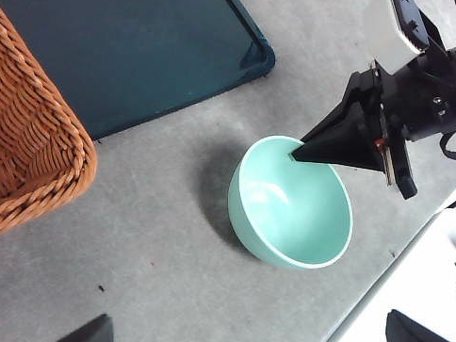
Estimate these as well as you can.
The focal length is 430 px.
The wicker basket located at (x=19, y=154) lies ahead of the gripper tips, along the gripper axis, by 191 millimeters.
Measured against the claw, the wicker basket located at (x=19, y=154) lies left.
In the end effector frame, the vertical misalignment between the approach axis and the wicker basket located at (x=19, y=154) is 9 millimeters up.
